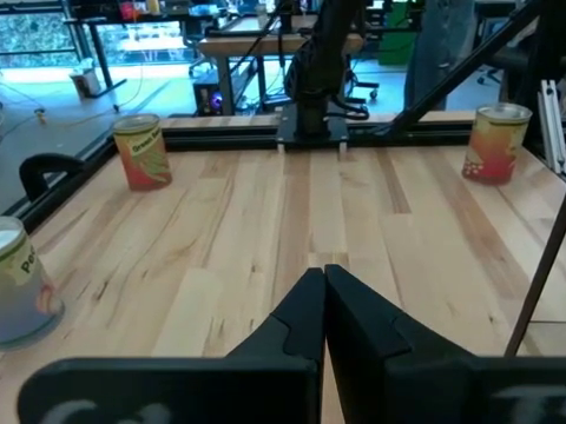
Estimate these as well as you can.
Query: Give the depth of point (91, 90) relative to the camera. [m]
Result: 3.859 m
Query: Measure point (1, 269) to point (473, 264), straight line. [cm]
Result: 43.3 cm
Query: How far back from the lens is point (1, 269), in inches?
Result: 11.8 in
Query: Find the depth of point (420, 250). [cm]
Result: 42.1 cm
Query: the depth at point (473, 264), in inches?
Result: 15.6 in
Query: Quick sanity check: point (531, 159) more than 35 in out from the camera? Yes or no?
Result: no
